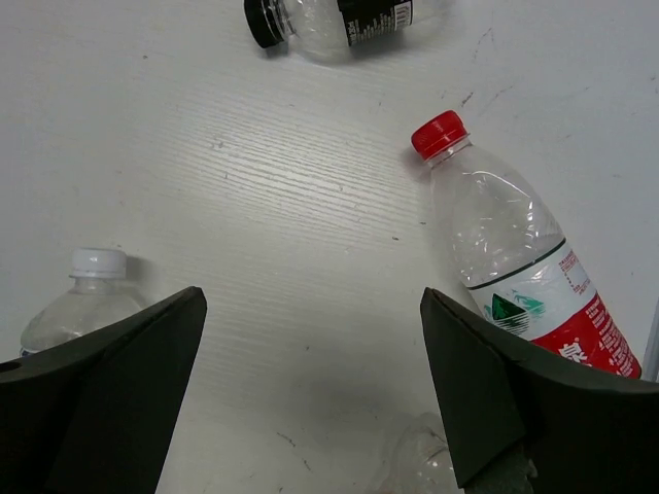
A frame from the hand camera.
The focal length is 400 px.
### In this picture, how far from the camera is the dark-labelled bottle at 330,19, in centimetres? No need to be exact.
~25 centimetres.

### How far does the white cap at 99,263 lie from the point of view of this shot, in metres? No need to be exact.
~0.24 metres.

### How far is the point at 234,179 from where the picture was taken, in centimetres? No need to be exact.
~29 centimetres.

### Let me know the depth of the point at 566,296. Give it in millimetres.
~221 millimetres.

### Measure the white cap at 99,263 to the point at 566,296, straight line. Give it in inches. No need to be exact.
~11 inches.

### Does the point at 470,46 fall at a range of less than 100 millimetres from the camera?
No.

